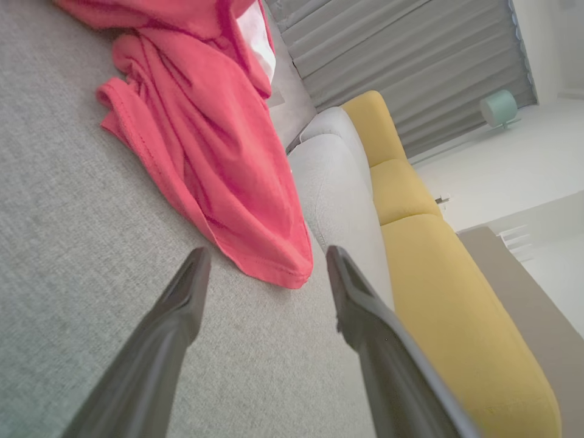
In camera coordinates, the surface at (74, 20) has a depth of 0.166 meters.
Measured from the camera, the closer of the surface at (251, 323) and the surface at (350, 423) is the surface at (251, 323).
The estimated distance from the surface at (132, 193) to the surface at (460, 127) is 3.936 meters.
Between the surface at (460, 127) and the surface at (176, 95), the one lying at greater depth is the surface at (460, 127).
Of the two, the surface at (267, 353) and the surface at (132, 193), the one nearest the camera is the surface at (132, 193).
